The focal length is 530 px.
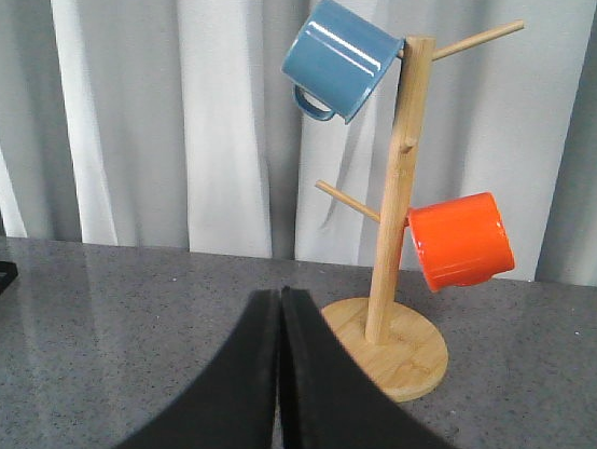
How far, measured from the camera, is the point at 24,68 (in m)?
0.589

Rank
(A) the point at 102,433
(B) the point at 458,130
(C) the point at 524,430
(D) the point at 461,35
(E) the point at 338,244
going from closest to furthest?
(A) the point at 102,433 → (C) the point at 524,430 → (D) the point at 461,35 → (B) the point at 458,130 → (E) the point at 338,244

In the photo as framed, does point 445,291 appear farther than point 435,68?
Yes

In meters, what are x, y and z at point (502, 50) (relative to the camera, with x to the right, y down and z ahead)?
(0.194, -0.166, 0.511)

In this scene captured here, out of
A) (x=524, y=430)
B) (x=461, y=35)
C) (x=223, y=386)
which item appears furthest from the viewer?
(x=461, y=35)

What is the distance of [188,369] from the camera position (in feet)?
1.575

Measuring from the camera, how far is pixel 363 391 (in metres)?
0.076

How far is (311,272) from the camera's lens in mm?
626

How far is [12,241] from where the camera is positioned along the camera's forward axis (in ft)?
2.158

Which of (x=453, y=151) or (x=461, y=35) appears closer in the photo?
(x=461, y=35)

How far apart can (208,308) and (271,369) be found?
1.599 feet

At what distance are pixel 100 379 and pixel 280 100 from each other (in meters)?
0.332

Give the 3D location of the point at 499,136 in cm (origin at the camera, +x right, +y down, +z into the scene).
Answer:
(20.5, -9.0, 54.9)

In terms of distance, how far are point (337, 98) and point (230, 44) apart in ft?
0.647

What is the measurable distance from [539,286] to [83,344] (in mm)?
492

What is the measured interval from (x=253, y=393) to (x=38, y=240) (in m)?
0.667

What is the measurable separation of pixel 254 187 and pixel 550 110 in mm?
312

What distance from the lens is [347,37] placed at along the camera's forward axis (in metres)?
0.370

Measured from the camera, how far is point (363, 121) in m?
0.549

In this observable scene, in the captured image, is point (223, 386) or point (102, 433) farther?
point (102, 433)

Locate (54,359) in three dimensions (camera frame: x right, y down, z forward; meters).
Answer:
(-0.221, 0.122, 0.481)

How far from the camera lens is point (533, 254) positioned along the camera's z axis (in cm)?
61.0

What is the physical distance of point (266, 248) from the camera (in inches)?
25.48
